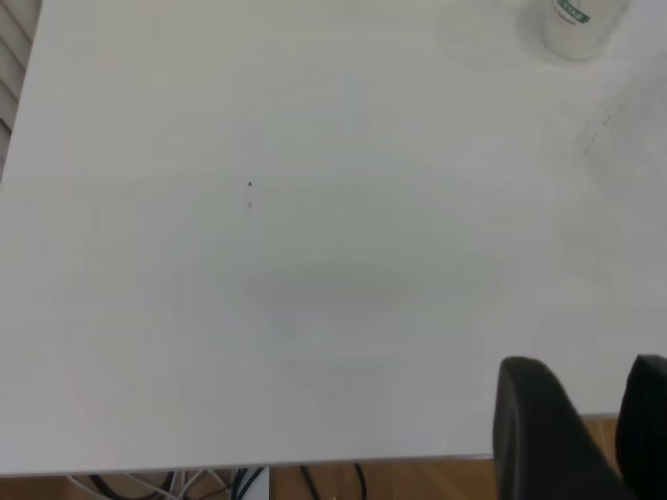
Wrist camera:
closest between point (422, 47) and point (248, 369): point (248, 369)
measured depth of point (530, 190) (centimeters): 55.3
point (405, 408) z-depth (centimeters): 47.4
